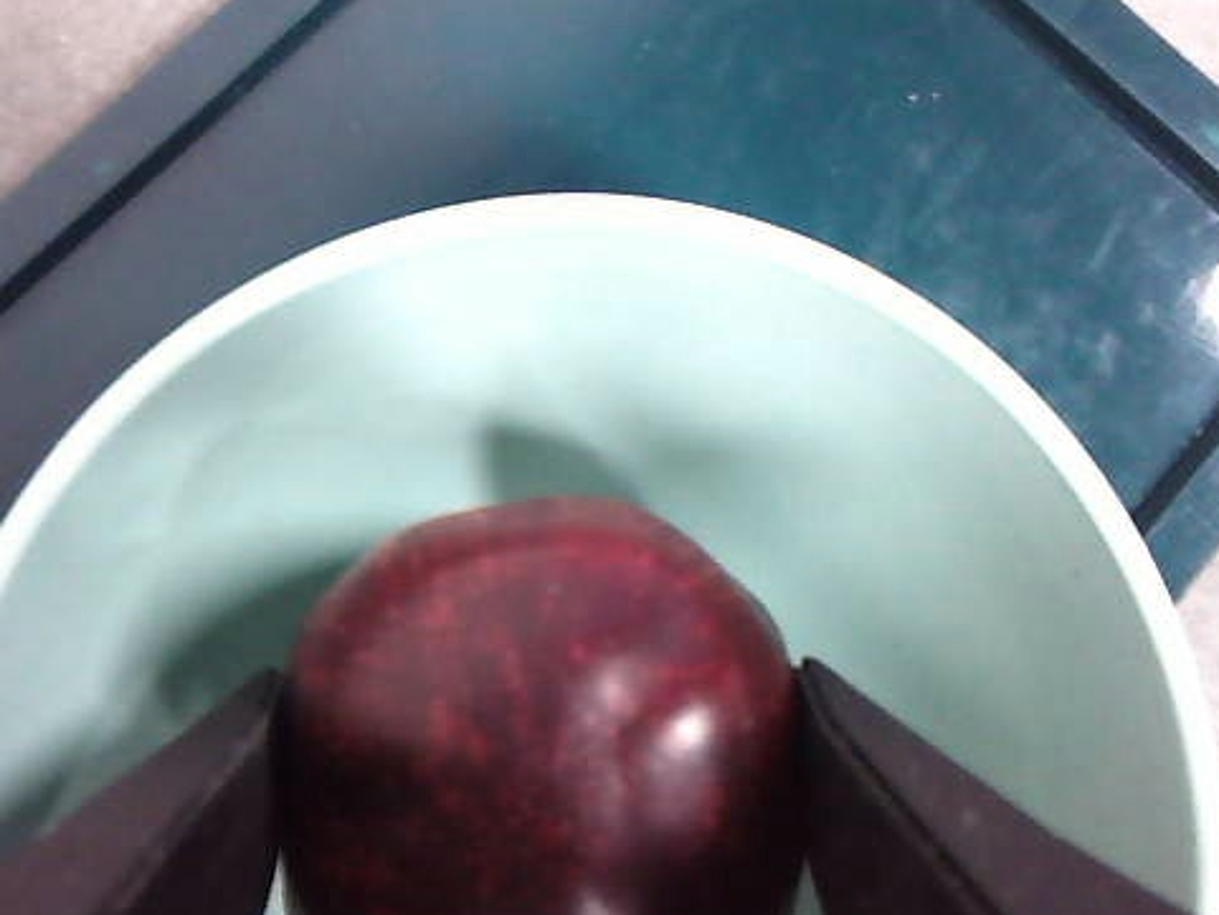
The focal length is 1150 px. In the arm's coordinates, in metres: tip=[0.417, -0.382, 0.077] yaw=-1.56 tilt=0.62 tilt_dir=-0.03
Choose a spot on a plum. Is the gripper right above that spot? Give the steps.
Plum: pixel (543, 764)
Spot straight below the gripper: (555, 698)
Gap right in the image ≈ -0.002 m
Gap up in the image ≈ -0.006 m
Image right, in the arm's axes = (cos(yaw), sin(yaw)) = (cos(-1.56), sin(-1.56)) = (0.011, -1.000)
Image up, in the arm's axes = (-sin(yaw), cos(yaw)) = (1.000, 0.011)
Move = gap right * image right + gap up * image up = -0.002 * (0.011, -1.000) + (-0.006) * (1.000, 0.011) = (-0.006, 0.002) m
Target = tip + move = (0.417, -0.382) + (-0.006, 0.002) = (0.411, -0.380) m
Distance to move = sqrt((-0.006)^2 + 0.002^2) = 0.006 m
Lined up (within 0.02 m)? 0.006 < 0.02, so yes
